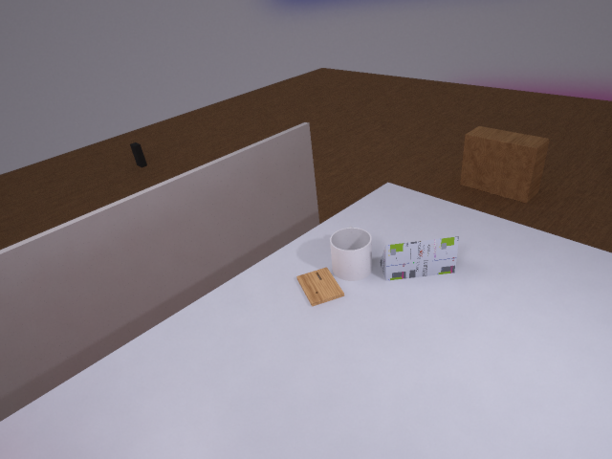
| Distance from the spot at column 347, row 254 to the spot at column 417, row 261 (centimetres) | 14 |
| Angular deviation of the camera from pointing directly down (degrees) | 57 |
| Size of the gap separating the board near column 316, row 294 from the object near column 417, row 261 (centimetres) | 10 |
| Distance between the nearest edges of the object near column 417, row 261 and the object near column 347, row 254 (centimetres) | 2 |
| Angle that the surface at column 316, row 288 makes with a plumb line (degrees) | 90 |
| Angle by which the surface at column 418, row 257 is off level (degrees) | 90 |
